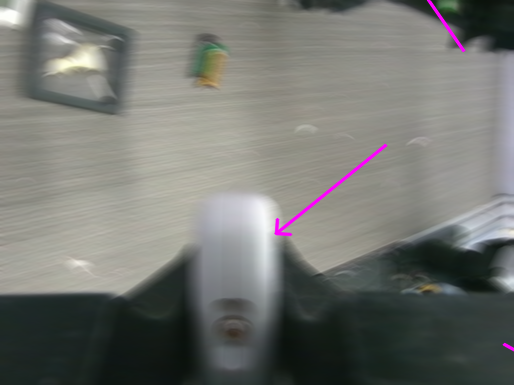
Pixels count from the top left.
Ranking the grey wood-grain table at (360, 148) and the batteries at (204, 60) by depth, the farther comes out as the grey wood-grain table.
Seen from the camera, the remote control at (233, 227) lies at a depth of 72 mm.
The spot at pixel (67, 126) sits 287 mm from the camera.
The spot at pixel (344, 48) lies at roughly 449 mm from the camera.
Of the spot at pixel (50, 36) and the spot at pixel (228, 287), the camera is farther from the spot at pixel (50, 36).
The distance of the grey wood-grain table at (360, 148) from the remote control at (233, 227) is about 446 mm.
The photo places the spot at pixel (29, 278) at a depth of 286 mm.
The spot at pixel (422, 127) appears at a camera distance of 563 mm.
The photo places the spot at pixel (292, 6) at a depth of 397 mm.
